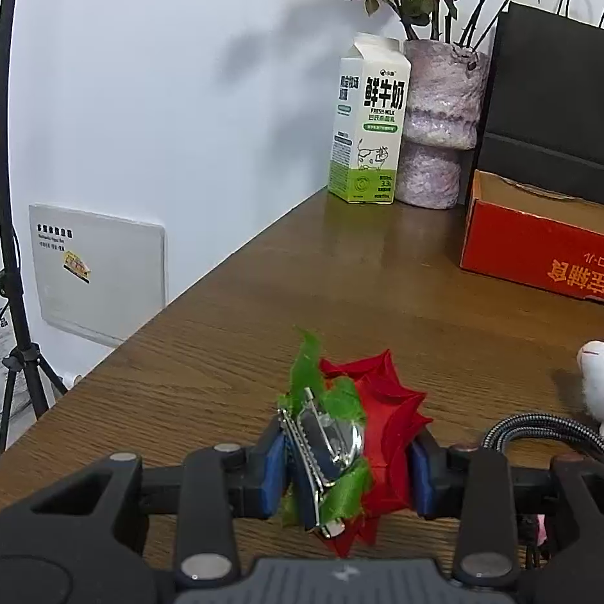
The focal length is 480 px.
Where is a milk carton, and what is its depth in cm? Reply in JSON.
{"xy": [373, 71], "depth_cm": 56.1}
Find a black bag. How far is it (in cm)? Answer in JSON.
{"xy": [576, 94], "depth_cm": 55.9}
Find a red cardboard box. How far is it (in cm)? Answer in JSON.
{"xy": [565, 245], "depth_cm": 41.8}
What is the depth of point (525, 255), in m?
0.435
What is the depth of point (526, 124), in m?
0.594
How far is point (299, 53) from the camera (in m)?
0.723
